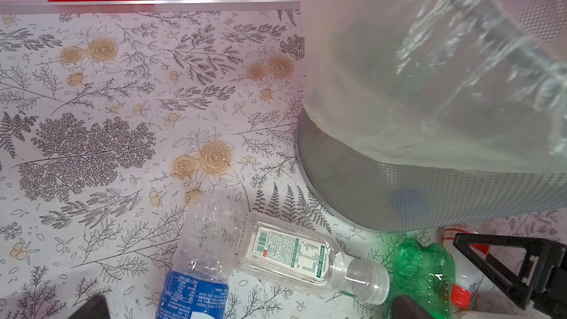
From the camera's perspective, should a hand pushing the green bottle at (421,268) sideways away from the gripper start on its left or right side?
Left.
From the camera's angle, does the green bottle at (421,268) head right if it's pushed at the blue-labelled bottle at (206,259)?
No.
